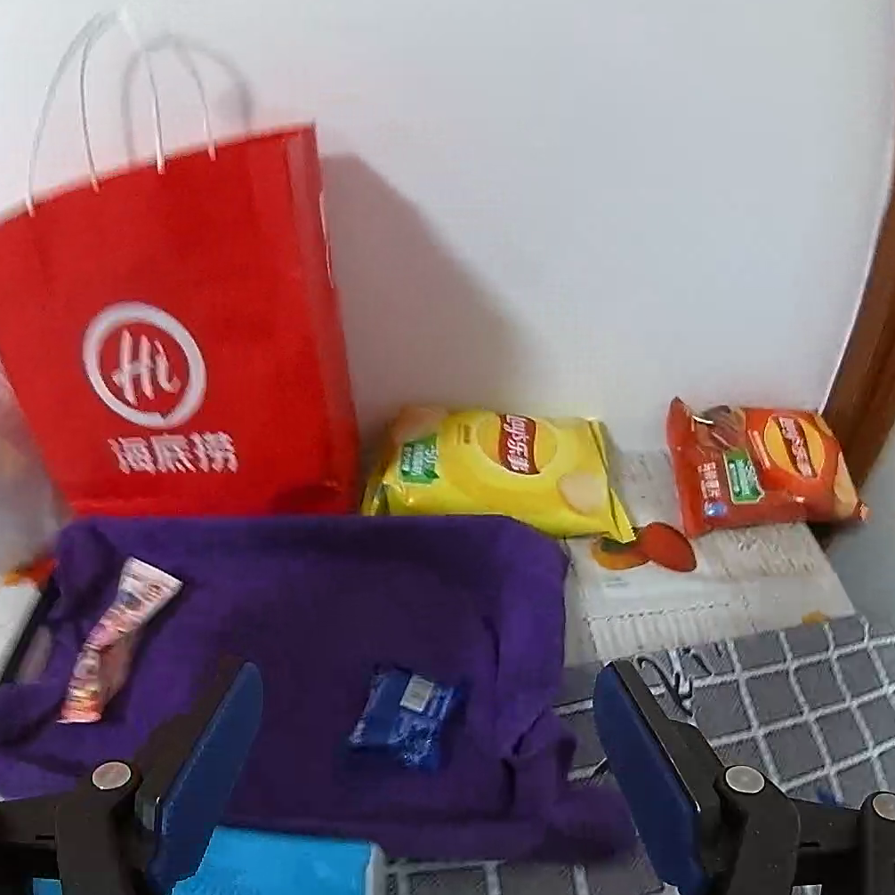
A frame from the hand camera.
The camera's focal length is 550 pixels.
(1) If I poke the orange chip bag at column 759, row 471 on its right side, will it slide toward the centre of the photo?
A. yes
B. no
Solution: A
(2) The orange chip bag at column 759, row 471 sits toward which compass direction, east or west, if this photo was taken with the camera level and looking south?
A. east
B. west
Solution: B
